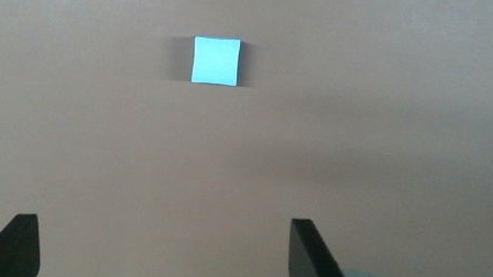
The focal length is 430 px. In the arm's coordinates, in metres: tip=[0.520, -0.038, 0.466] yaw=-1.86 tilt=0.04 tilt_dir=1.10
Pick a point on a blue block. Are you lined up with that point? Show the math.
Blue block: pixel (216, 61)
Going straight down, the gripper lands at: (198, 98)
Offset right in the image ≈ 0.026 m
Offset up in the image ≈ 0.057 m
Image right, in the arm's axes = (cos(yaw), sin(yaw)) = (cos(-1.86), sin(-1.86)) = (-0.285, -0.958)
Image up, in the arm's axes = (-sin(yaw), cos(yaw)) = (0.958, -0.285)
Move = offset right * image right + offset up * image up = 0.026 * (-0.285, -0.958) + 0.057 * (0.958, -0.285) = (0.047, -0.041) m
Goal = tip + move = (0.520, -0.038) + (0.047, -0.041) = (0.567, -0.079) m
Length of the move = sqrt(0.047^2 + (-0.041)^2) = 0.062 m
Lined up (within 0.02 m)? 0.062 >= 0.02, so no
